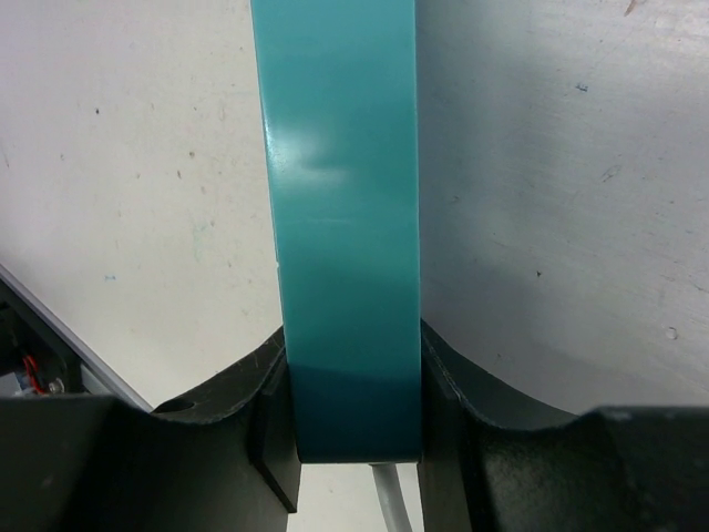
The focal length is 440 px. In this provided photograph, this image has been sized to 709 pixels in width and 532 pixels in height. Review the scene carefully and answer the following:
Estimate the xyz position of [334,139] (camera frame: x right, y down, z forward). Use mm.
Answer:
(-6, -29, 93)

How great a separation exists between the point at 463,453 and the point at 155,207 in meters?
0.212

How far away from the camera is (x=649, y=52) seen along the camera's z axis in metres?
0.094

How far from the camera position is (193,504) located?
0.180 feet

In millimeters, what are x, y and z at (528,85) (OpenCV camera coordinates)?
(42, -47, 110)

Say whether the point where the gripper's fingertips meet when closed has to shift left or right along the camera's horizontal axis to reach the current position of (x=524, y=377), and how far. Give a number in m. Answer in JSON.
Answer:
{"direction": "right", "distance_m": 0.051}

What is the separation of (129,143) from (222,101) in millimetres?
79

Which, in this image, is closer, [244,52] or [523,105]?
[523,105]

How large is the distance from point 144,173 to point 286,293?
0.161 m

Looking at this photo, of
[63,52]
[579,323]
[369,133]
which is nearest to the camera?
[369,133]

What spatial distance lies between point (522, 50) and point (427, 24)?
2.8cm

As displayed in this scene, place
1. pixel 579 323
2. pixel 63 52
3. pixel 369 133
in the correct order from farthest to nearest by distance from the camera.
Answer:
pixel 63 52 > pixel 579 323 > pixel 369 133

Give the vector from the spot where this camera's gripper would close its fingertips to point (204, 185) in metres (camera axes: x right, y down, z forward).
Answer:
(-0.070, -0.057, 0.047)

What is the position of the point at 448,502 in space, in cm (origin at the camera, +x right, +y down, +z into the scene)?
(1.4, 3.9, 7.3)

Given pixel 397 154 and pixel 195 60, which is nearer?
pixel 397 154

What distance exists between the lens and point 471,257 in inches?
5.19

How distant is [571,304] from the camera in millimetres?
119

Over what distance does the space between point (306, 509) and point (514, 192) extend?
7.49 inches

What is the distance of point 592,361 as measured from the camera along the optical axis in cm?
12.0

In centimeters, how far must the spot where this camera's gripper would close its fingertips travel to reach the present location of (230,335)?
9.5

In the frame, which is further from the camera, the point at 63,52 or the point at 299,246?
the point at 63,52

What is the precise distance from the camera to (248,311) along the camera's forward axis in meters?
0.203

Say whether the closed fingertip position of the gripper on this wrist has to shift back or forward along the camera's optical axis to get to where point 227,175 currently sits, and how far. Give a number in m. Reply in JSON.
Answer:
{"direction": "forward", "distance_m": 0.035}

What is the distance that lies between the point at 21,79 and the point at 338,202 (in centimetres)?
29.2

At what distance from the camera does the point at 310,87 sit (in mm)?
91

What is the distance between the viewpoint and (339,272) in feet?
0.330

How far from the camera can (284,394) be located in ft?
0.311
